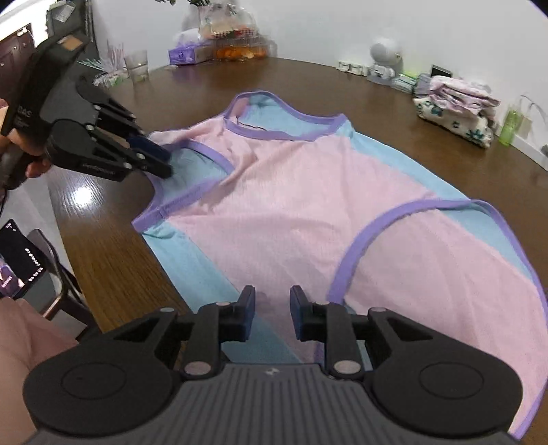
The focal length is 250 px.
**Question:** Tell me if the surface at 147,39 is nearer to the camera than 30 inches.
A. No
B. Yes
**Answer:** A

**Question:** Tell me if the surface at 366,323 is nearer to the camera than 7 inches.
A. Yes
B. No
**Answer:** A

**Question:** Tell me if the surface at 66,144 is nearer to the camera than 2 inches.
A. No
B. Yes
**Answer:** A

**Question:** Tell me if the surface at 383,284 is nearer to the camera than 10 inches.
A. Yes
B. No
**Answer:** A

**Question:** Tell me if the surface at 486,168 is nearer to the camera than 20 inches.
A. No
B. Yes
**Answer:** B

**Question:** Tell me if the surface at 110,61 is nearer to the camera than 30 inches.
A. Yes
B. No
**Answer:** B

